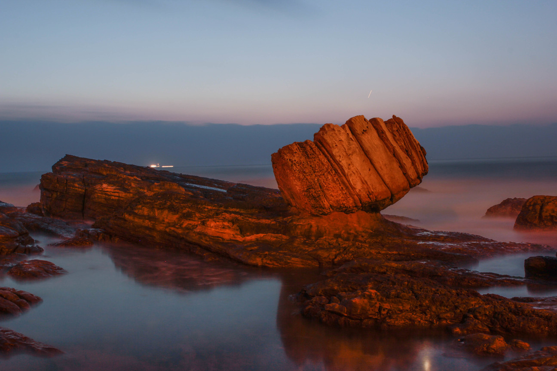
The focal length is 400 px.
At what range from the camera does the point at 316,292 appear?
7059 mm

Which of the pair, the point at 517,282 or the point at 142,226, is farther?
the point at 142,226

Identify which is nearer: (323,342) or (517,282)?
(323,342)

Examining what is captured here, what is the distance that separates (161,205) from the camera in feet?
39.0

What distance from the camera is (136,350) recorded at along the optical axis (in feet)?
18.2

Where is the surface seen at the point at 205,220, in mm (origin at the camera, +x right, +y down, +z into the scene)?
(-1976, 938, 10898)

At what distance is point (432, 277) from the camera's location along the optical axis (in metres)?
8.00

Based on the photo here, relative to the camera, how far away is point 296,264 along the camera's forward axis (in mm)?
9508

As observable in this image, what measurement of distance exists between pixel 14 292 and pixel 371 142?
26.2 feet

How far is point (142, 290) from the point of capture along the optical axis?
8.28 metres

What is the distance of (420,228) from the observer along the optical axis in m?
12.4

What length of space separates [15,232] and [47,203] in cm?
688

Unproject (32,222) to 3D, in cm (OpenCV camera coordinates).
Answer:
(-890, 133, 1450)

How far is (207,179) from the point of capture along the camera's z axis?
60.8ft

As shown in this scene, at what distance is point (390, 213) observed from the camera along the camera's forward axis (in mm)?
26516

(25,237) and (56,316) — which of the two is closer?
(56,316)

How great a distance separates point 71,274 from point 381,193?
756cm

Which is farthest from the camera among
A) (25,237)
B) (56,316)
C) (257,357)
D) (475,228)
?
(475,228)

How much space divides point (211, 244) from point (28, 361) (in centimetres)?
565

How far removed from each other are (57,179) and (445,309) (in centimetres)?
1650

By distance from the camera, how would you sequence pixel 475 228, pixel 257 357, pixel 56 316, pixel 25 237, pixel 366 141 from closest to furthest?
pixel 257 357, pixel 56 316, pixel 366 141, pixel 25 237, pixel 475 228

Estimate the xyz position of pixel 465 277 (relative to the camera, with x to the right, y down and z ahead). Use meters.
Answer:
(3.66, 1.80, 7.88)

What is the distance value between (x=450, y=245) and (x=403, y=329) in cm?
469
